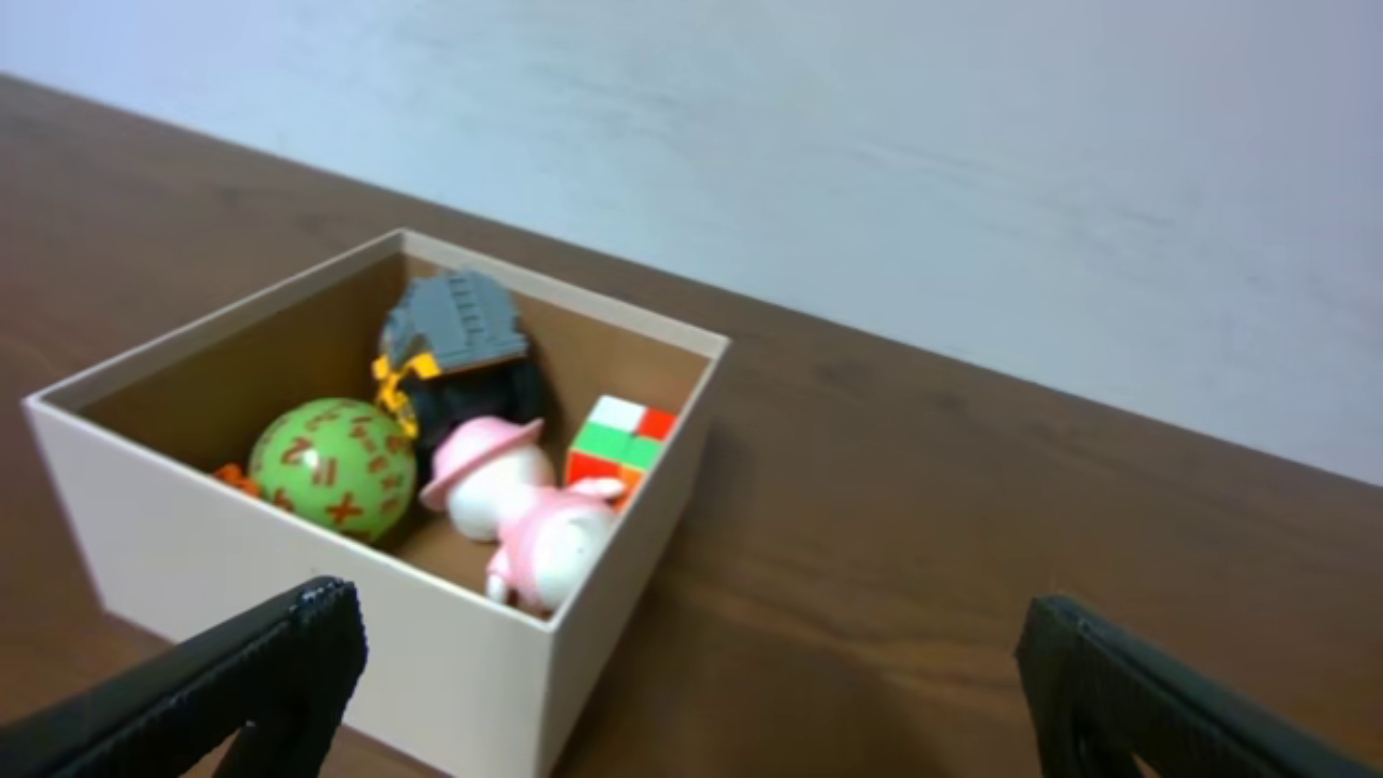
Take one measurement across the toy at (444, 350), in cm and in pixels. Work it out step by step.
Actual size ≈ 6.4 cm
Endpoints: (416, 278), (470, 418)
Size in pixels = √((470 − 416)² + (418 − 278)²) = 150 px
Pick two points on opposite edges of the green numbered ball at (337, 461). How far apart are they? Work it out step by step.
Actual size ≈ 5.9 cm
Endpoints: (272, 428), (411, 498)
Size in pixels = √((411 − 272)² + (498 − 428)²) = 156 px
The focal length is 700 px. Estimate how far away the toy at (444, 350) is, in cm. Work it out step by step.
Distance from the camera = focal length × actual size / size in pixels = 700 × 6.4 / 150 = 29.9 cm
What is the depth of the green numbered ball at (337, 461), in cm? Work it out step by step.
Distance from the camera = focal length × actual size / size in pixels = 700 × 5.9 / 156 = 26.5 cm
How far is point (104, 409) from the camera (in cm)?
23.2
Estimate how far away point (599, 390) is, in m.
0.364
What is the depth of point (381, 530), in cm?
28.4
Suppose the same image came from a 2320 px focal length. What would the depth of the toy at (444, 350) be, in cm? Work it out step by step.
Distance from the camera = focal length × actual size / size in pixels = 2320 × 6.4 / 150 = 99.0 cm
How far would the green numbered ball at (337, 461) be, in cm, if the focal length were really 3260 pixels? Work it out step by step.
Distance from the camera = focal length × actual size / size in pixels = 3260 × 5.9 / 156 = 123.3 cm
